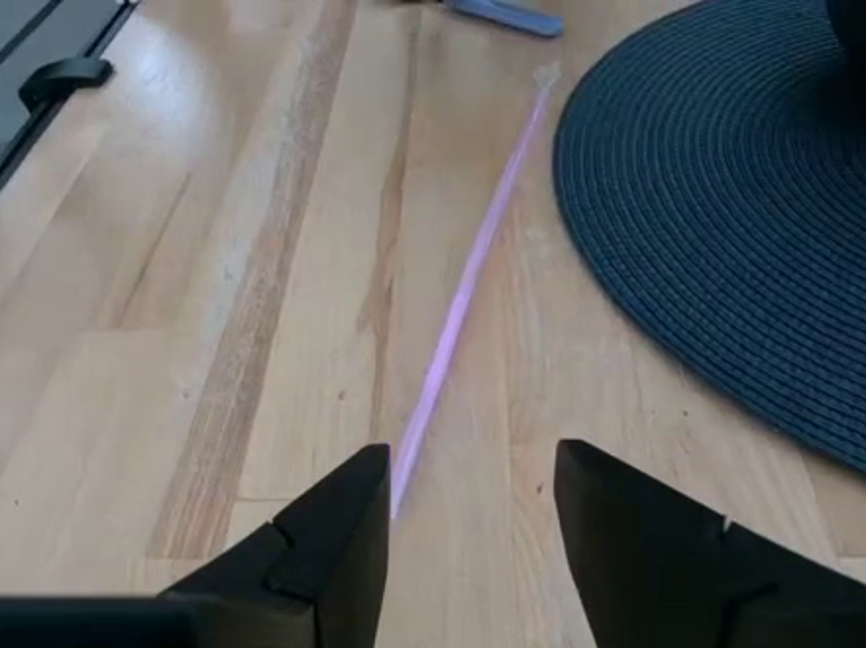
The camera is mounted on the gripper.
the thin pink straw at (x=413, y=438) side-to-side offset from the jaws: 0.8 centimetres left
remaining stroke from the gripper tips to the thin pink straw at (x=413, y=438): 10.6 centimetres
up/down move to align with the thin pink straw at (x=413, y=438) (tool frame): 5.2 centimetres down
